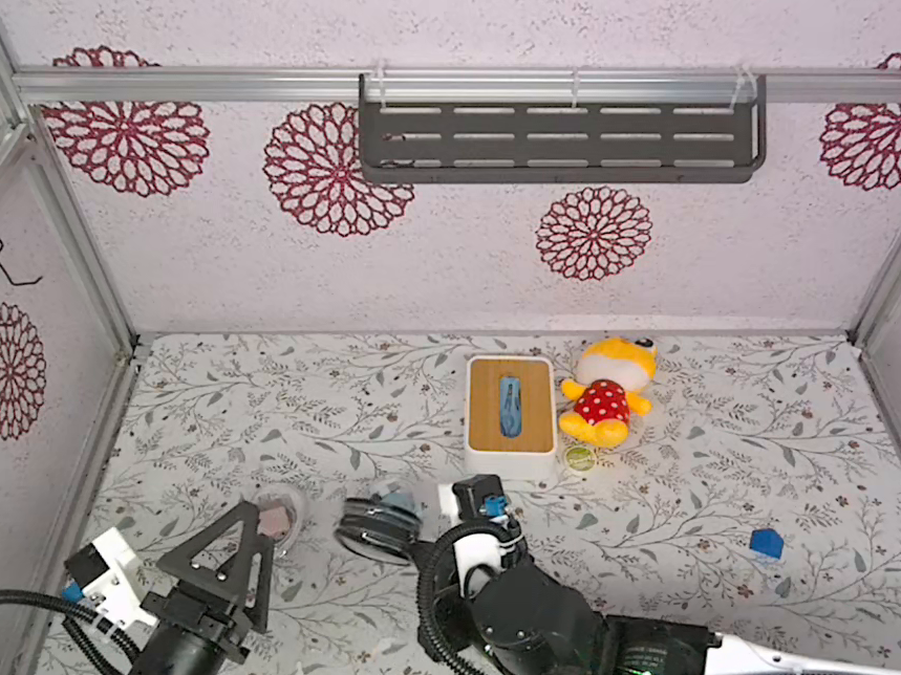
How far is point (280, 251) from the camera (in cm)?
115.5
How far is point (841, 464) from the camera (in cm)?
108.7
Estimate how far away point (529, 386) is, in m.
1.106
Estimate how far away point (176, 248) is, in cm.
115.3
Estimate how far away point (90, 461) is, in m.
1.142
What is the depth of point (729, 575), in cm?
97.7
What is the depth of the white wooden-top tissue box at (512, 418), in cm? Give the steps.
Physical span ≈ 12.8 cm
Endpoints: (465, 418), (558, 418)
Span in pixels = 558 - 465 = 93 px
Focal length ≈ 780 px
Distance from the camera = focal length * physical span / span in pixels = 780 * 12.8 / 93 = 107.4 cm
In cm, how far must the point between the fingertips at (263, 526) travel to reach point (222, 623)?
10.4
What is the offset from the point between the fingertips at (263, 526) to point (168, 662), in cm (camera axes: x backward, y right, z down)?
7.8, -4.9, 8.6
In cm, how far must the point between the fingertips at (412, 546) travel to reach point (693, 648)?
27.0
